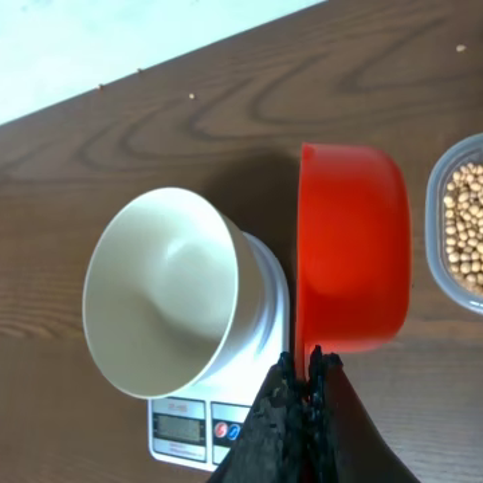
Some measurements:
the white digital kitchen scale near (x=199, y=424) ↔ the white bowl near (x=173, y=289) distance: 5 in.
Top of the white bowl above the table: 4 in.
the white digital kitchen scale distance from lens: 16 in.
